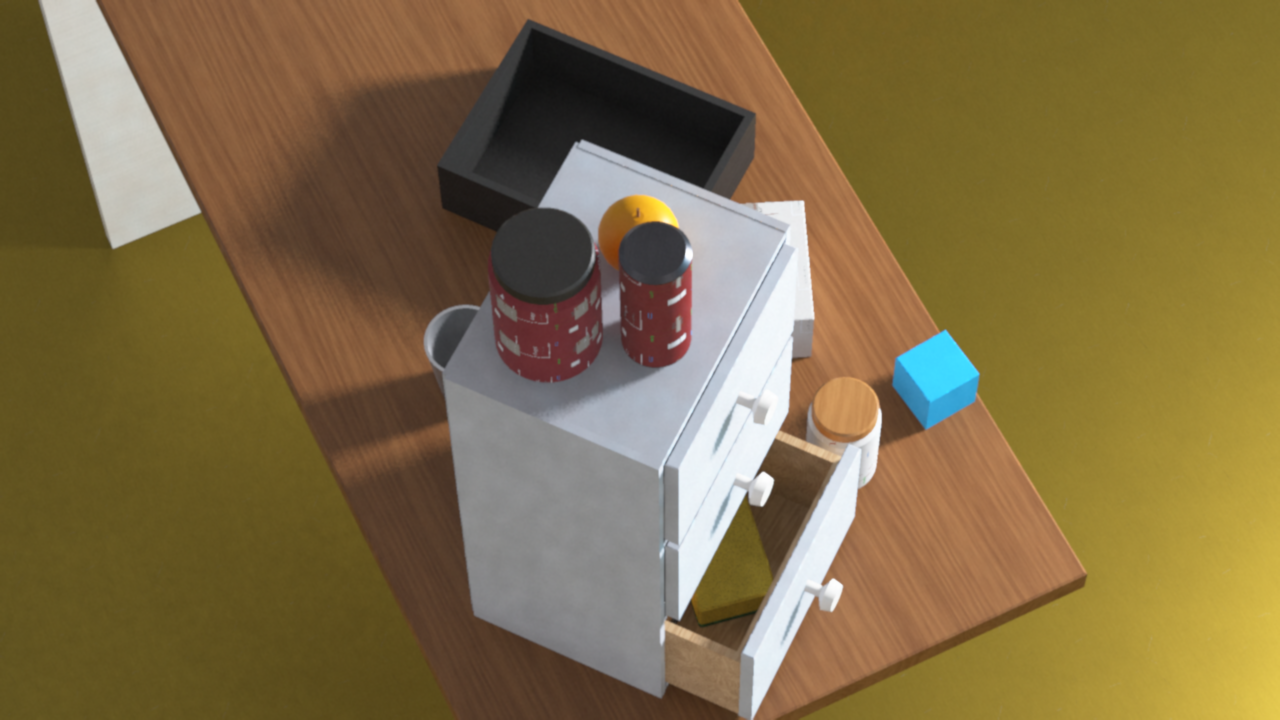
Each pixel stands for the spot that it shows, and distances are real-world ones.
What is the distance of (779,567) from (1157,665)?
3.515ft

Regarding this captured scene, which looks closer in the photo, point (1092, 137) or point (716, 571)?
point (716, 571)

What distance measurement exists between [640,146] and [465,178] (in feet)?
0.62

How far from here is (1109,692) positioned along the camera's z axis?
3.88 meters

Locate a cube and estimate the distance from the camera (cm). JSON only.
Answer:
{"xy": [935, 379], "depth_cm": 298.8}

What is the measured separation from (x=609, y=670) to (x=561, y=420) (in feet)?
1.39

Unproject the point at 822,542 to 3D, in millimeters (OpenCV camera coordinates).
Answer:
(153, 153, 2862)

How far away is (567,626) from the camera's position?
2.87 m

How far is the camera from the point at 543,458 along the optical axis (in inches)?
102.42

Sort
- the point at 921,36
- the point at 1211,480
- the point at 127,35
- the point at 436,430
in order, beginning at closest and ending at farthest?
the point at 436,430, the point at 127,35, the point at 1211,480, the point at 921,36

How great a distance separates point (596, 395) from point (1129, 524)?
155.9 cm

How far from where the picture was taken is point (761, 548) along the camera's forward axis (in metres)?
2.92

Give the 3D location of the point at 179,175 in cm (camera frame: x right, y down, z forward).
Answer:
(-55.3, -22.2, 410.9)

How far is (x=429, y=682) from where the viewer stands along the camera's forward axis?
12.784 ft

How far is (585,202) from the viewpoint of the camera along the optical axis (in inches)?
103.75

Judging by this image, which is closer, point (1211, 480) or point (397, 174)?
point (397, 174)

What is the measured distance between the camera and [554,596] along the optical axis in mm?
2823

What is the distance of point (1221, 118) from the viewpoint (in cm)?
424.8

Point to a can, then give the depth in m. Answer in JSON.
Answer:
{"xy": [655, 293], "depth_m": 2.461}
